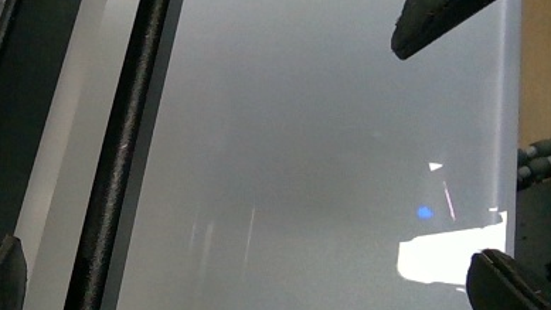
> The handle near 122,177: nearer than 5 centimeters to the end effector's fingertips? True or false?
true
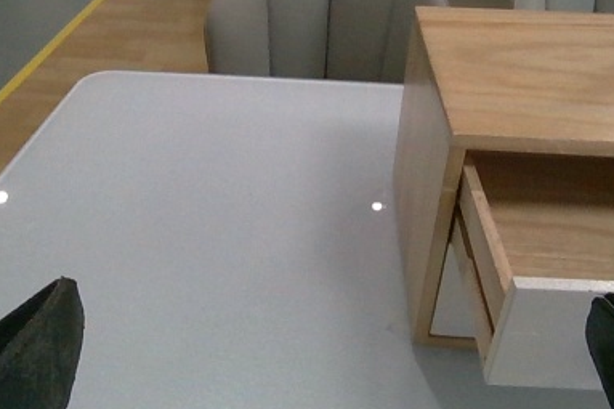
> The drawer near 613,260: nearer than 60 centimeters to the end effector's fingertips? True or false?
true
